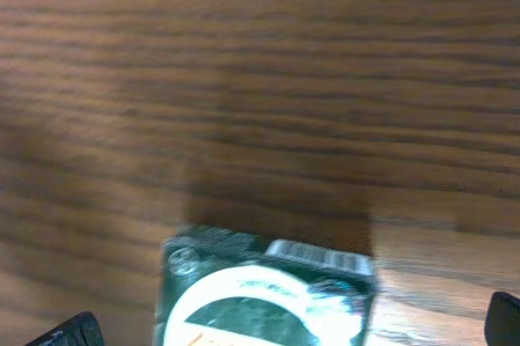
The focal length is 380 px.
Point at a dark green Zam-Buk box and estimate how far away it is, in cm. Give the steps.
Position in the image: (265, 301)
Opposite edges: (157, 315), (364, 338)
Size in the image = √((364 − 157)² + (338 − 315)²) = 208 px
Physical size ≈ 6.0 cm
Depth = focal length × physical size ÷ size in the image = 380 × 6.0 ÷ 208 = 11.0 cm
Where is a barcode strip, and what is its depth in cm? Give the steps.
Position in the image: (301, 252)
Opposite edges: (270, 246), (371, 267)
Size in the image = √((371 − 270)² + (267 − 246)²) = 103 px
Physical size ≈ 3.1 cm
Depth = focal length × physical size ÷ size in the image = 380 × 3.1 ÷ 103 = 11.4 cm
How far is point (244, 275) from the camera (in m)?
0.10
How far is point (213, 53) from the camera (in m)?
0.12
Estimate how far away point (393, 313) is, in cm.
12.6
